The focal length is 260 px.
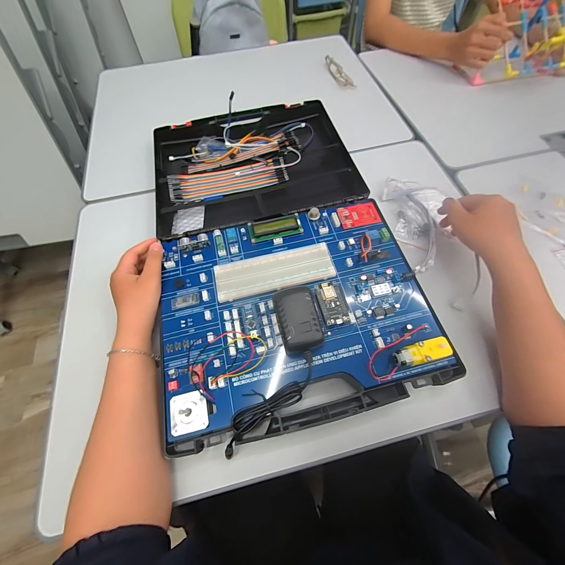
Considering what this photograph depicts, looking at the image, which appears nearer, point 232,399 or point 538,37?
point 232,399

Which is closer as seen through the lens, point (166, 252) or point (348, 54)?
point (166, 252)

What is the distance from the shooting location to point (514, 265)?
1.016 feet

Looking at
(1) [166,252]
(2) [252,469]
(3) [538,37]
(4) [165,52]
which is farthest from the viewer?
(4) [165,52]

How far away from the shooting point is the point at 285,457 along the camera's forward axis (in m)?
0.318

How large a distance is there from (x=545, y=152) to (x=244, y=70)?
2.375 ft

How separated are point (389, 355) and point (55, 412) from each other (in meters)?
0.433

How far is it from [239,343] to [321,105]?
52.4cm

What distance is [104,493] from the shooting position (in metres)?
0.249

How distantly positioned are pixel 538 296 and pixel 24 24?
111.9 cm

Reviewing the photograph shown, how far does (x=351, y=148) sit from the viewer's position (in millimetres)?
613

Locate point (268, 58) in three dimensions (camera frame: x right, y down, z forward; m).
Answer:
(-0.039, -0.611, 0.717)

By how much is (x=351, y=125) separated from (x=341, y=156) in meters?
0.184

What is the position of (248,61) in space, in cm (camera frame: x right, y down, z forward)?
(-9.3, -60.6, 72.4)

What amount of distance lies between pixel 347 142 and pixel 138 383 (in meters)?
0.630

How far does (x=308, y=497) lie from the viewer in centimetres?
34.4

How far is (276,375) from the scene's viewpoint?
31.8 cm

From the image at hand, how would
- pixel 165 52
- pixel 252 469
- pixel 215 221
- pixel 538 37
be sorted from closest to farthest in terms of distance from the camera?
pixel 252 469 → pixel 215 221 → pixel 538 37 → pixel 165 52

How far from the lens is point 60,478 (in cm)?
32.1

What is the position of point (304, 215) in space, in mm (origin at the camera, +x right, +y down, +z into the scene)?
(35, -106, 419)

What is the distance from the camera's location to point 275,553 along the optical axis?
0.306m

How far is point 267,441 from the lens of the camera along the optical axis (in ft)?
1.055

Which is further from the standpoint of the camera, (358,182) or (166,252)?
(358,182)
